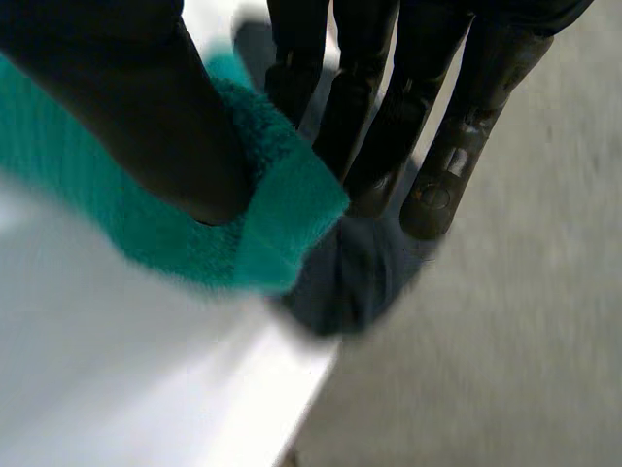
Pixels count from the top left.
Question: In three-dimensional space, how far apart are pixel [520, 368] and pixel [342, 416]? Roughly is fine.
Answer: 425 mm.

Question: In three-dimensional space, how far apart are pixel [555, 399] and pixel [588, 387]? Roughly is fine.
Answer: 58 mm.

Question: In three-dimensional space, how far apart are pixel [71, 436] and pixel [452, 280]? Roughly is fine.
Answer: 642 mm.

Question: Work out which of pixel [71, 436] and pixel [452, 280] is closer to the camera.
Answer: Pixel [71, 436].

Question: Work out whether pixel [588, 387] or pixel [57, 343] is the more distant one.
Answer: Pixel [588, 387].

